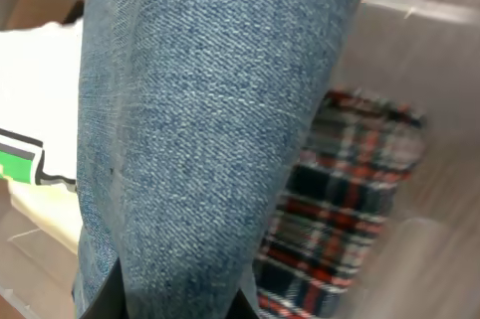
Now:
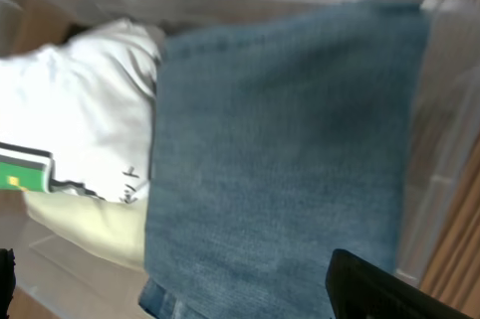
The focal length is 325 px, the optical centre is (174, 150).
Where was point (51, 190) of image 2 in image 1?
[38, 183]
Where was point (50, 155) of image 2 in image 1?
[41, 144]
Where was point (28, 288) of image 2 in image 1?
[2, 291]
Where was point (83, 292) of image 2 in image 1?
[62, 300]
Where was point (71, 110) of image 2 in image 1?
[69, 97]
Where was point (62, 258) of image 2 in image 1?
[43, 258]
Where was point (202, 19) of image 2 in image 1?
hidden
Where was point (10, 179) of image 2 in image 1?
out of view
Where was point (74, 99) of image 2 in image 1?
[73, 86]
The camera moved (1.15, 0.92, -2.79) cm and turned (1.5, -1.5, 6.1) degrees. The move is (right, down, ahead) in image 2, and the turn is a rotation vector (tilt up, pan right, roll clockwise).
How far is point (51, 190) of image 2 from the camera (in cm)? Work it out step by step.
Match in image 1: (38, 183)
Lens distortion: small
Corrected for the turn = (38, 183) rotated by (-1.5, 1.5, -6.1) degrees = (52, 205)
Disparity in y = 205 - 190 = 15 px
Pixels from centre = 205 - 150 = 55 px
Depth = (focal length * move down - pixels from centre * move ahead) / disparity = (325 * 0.92 - 55 * (-2.79)) / 15 = (299 - (-153.45)) / 15 = 452.45 / 15 = 30.2 cm
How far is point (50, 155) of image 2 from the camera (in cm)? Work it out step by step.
Match in image 1: (41, 144)
Lens distortion: small
Corrected for the turn = (41, 144) rotated by (-1.5, 1.5, -6.1) degrees = (51, 166)
Disparity in y = 166 - 155 = 11 px
Pixels from centre = 166 - 150 = 16 px
Depth = (focal length * move down - pixels from centre * move ahead) / disparity = (325 * 0.92 - 16 * (-2.79)) / 11 = (299 - (-44.64)) / 11 = 343.64 / 11 = 31.2 cm
